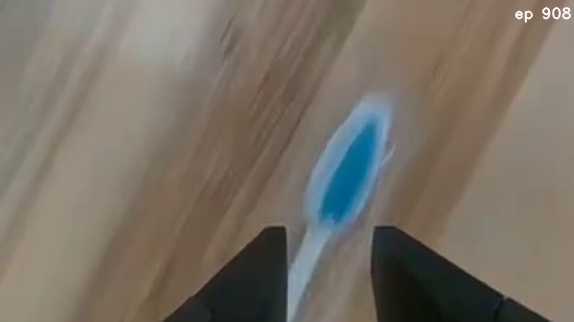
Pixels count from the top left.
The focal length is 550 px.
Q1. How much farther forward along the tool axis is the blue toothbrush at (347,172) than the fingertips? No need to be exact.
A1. 1 in.

